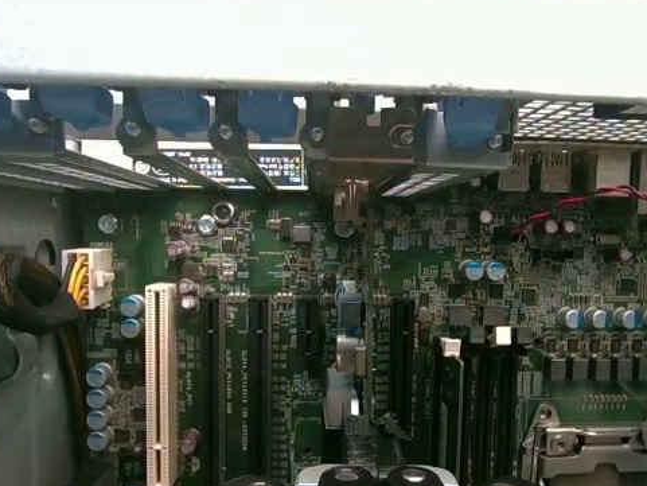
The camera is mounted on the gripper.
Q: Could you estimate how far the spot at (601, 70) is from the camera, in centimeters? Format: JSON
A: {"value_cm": 8.0}
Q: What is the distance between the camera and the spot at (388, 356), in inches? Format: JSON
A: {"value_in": 9.0}
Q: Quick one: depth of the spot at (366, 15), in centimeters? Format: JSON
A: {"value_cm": 7.9}
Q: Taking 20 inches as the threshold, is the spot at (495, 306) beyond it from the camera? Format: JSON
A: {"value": false}
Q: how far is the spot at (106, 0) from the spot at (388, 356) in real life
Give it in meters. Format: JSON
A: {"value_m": 0.182}
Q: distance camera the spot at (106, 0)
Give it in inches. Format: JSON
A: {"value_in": 3.1}
